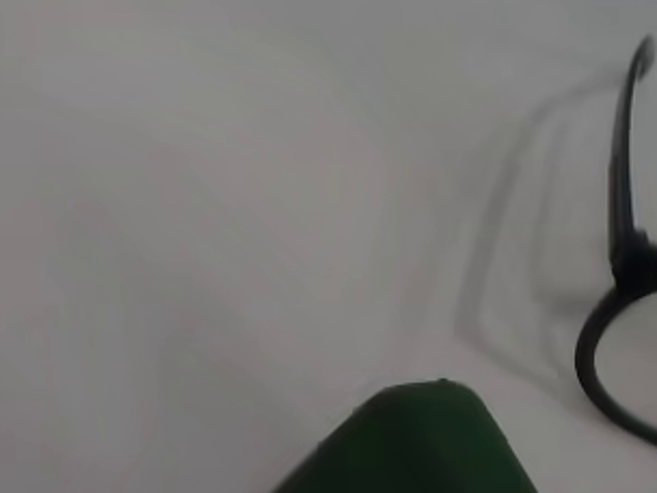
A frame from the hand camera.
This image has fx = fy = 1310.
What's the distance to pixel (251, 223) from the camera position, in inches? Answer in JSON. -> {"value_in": 12.5}
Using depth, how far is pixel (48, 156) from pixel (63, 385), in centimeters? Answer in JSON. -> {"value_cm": 6.4}
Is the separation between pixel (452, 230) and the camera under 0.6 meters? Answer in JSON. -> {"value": true}
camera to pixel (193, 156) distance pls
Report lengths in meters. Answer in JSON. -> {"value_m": 0.325}
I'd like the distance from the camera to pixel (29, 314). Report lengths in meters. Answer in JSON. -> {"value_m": 0.278}
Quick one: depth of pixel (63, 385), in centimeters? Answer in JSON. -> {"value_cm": 27.0}
